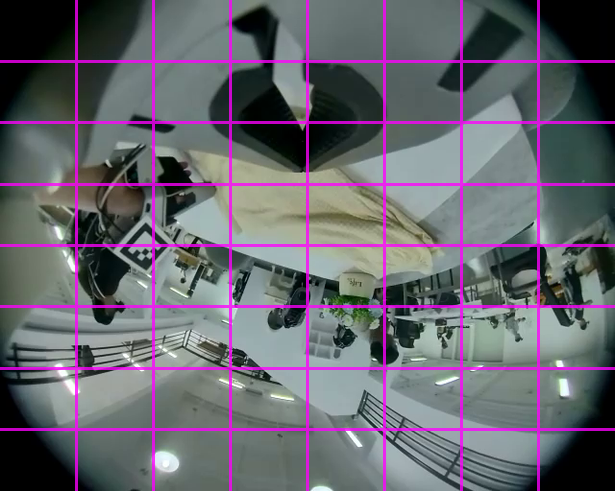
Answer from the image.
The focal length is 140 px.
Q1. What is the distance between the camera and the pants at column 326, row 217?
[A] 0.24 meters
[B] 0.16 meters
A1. A

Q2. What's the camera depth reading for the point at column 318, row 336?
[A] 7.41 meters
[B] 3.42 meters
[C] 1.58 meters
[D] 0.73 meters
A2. B

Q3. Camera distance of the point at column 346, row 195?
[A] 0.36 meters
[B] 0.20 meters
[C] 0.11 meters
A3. B

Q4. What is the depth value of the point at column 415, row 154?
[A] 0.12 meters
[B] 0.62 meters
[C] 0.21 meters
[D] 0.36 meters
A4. A

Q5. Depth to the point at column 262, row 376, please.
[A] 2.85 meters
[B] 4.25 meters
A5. B

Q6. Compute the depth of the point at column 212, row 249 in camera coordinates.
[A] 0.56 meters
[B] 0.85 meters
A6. B

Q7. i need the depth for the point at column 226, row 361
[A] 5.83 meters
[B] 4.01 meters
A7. B

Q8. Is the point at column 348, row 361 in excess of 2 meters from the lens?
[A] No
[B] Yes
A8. B

